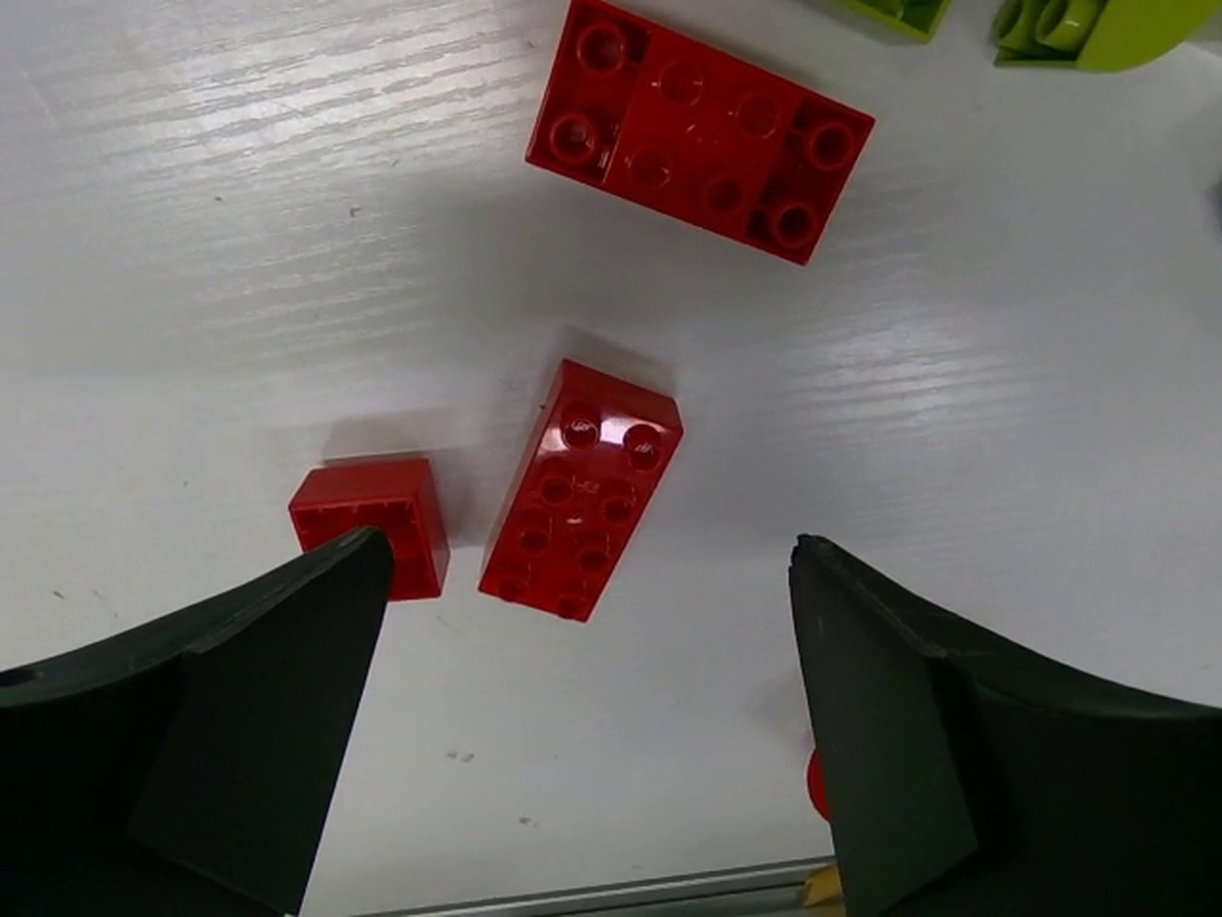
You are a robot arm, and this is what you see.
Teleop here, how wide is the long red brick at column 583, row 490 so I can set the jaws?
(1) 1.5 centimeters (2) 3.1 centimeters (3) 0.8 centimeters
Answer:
(2)
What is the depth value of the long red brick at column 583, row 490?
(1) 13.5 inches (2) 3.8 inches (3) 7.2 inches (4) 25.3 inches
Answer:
(3)
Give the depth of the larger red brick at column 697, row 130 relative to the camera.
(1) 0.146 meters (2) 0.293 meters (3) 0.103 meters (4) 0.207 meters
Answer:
(1)
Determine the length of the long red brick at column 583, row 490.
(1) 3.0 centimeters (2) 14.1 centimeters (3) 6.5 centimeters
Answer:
(3)
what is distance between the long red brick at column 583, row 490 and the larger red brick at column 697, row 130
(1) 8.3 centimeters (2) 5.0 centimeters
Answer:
(1)
